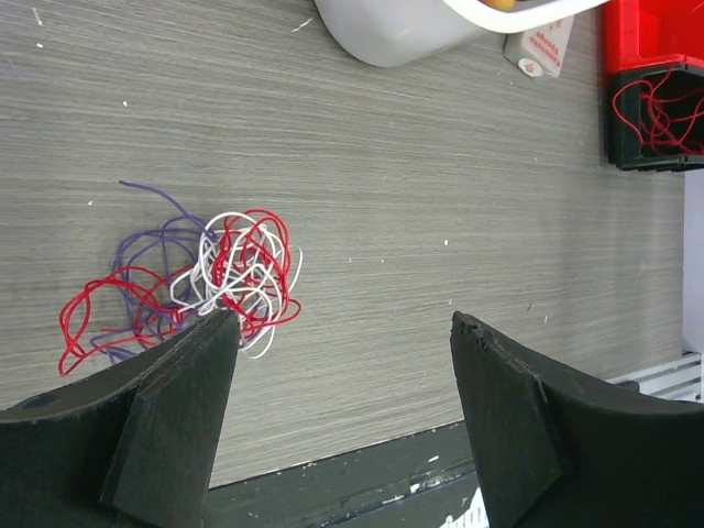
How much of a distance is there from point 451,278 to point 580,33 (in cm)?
37.7

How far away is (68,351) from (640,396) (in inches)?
12.22

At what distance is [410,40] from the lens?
0.323 metres

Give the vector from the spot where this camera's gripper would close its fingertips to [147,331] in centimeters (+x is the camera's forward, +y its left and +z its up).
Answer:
(15.6, 14.3, -2.8)

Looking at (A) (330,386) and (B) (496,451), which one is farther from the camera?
(A) (330,386)

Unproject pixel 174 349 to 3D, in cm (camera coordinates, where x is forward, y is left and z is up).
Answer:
(10.4, 4.3, -2.0)

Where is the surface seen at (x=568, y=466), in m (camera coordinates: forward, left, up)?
(0.070, -0.035, -0.033)

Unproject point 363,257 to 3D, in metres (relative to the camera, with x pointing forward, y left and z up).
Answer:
(0.394, -0.009, 0.008)

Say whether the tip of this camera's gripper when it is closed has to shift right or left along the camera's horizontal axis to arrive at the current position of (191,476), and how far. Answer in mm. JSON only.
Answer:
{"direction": "left", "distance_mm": 36}

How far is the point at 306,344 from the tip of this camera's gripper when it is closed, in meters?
0.226

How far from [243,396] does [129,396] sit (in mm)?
280

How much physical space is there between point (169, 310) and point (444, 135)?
307 mm

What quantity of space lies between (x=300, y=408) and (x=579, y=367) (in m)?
0.392

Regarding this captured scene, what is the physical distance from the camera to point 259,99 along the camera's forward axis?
0.341 metres

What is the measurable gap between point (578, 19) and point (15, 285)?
65.6cm

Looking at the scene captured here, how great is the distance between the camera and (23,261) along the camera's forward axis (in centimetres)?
26.9

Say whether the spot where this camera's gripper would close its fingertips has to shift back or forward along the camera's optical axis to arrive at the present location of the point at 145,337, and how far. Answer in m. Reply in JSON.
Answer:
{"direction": "forward", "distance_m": 0.153}

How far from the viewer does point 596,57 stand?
565mm

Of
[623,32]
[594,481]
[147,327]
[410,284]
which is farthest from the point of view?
[623,32]

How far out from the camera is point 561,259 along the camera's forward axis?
0.538 metres

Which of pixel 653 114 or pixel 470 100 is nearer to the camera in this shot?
pixel 470 100

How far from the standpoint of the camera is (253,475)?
34.7 centimetres

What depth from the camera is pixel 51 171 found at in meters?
0.275

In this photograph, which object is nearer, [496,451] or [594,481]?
[594,481]

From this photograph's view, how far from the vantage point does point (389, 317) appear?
1.343ft

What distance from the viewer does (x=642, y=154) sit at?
0.553 metres

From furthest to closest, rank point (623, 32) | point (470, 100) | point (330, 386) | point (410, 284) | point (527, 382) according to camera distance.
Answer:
point (623, 32) → point (470, 100) → point (410, 284) → point (330, 386) → point (527, 382)
